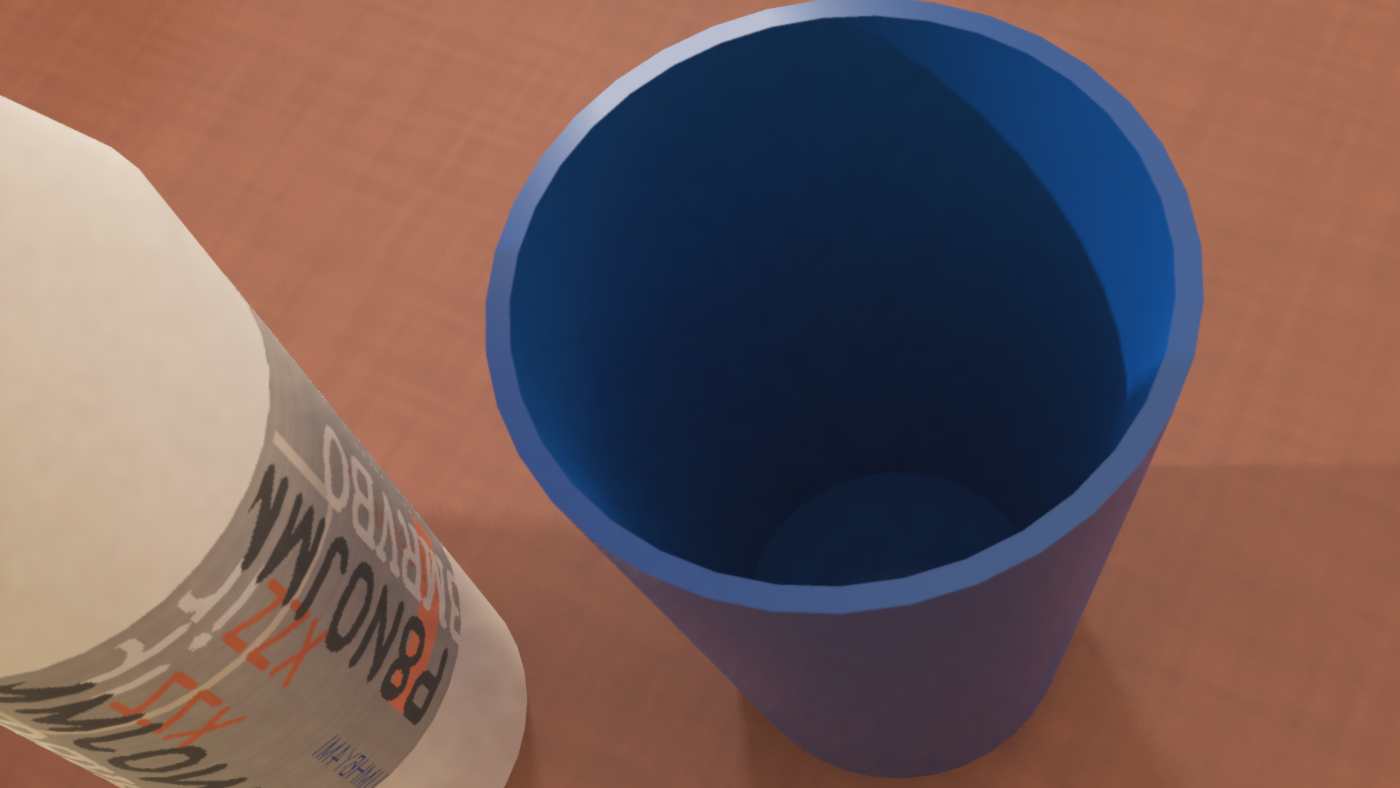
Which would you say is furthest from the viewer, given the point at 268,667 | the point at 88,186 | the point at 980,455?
the point at 980,455

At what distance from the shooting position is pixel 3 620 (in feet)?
0.555

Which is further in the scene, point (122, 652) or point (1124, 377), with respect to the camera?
point (1124, 377)

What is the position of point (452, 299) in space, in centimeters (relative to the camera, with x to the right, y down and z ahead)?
(-5.1, -2.0, 33.5)

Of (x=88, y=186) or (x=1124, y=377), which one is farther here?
(x=1124, y=377)

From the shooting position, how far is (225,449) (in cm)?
18.1

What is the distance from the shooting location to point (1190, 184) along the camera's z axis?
1.041 feet

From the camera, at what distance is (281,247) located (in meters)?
0.349

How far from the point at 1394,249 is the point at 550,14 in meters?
0.186

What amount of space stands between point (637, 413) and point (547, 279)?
0.120 feet

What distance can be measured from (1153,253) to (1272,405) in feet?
0.380

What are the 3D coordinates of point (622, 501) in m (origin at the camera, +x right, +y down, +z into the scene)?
(-0.011, 0.015, 0.221)

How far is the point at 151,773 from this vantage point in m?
0.215

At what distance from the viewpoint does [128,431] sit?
0.164 meters

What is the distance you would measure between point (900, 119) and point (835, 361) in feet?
0.188

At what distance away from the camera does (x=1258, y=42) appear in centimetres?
33.0

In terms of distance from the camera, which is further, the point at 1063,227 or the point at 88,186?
the point at 1063,227

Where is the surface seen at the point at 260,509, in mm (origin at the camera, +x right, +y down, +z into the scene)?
(-52, 14, 190)

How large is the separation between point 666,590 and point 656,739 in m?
0.112

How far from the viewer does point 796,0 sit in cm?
35.6

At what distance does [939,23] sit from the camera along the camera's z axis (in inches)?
7.95

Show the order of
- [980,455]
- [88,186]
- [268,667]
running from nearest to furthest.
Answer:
[88,186] → [268,667] → [980,455]

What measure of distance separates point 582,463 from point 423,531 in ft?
0.174
